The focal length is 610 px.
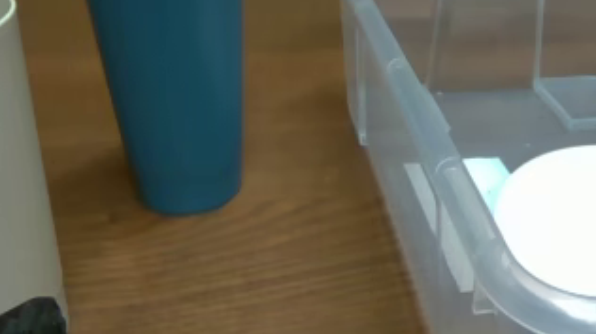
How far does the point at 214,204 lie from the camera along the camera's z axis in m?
0.398

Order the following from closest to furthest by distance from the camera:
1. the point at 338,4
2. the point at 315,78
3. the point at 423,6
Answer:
the point at 423,6 < the point at 315,78 < the point at 338,4

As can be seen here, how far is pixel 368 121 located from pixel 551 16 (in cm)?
21.1

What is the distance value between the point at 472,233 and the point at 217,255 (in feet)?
0.710

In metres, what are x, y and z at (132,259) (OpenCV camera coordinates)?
(-0.091, 0.051, 0.364)

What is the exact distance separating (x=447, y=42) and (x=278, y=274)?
0.253m

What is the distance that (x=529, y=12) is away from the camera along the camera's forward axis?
47.9 centimetres

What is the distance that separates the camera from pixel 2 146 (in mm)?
239

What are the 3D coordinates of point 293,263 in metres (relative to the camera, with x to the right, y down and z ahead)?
(-0.002, 0.054, 0.356)

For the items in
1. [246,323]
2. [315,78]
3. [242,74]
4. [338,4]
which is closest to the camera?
[246,323]

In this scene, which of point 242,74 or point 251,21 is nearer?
point 242,74

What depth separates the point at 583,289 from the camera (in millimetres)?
306

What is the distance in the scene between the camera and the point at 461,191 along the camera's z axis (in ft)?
0.607

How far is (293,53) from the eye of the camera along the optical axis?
598mm

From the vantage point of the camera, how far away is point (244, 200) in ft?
1.328

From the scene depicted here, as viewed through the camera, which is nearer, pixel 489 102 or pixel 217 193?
pixel 217 193

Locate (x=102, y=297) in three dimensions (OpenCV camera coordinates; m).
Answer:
(-0.101, 0.067, 0.342)

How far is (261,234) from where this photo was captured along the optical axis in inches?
14.86

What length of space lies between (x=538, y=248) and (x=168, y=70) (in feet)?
0.730

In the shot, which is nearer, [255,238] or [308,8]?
[255,238]

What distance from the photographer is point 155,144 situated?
36.5 cm

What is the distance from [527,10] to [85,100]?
371 mm

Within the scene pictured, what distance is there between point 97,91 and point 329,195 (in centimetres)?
24.4
